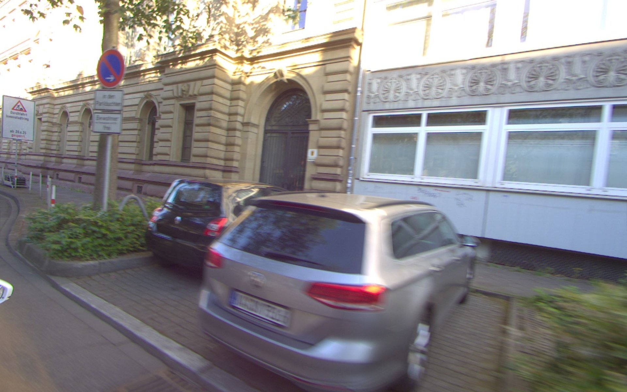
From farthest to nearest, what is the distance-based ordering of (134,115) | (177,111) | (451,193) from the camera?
(134,115)
(177,111)
(451,193)

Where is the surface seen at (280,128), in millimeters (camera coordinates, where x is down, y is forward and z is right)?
(-3133, 13827, -1485)

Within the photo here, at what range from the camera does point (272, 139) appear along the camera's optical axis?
1363 cm

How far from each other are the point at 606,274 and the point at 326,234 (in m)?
7.43

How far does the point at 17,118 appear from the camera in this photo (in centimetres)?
1593

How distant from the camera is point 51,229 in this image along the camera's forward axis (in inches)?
192

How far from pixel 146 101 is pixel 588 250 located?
15.9m

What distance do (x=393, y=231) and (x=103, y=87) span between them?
5147 mm

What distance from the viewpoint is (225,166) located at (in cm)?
1200

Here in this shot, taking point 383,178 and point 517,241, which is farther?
point 383,178

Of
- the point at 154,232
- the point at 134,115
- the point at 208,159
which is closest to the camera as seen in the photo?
the point at 154,232

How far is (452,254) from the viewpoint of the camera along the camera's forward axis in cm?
358

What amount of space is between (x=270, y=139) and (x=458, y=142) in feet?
21.7

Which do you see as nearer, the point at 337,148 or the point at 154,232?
the point at 154,232

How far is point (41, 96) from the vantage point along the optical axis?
20537 millimetres

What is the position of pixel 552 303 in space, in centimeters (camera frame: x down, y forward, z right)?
(135, 455, 335)

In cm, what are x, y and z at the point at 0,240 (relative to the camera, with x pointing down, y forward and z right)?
(67, 623, -607)

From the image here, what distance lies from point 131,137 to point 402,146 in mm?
12350

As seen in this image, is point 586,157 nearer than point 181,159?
Yes

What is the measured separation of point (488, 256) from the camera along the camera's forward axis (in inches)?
306

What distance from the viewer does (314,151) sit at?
1012cm

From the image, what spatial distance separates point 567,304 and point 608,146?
163 inches

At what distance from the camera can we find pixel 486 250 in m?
7.81
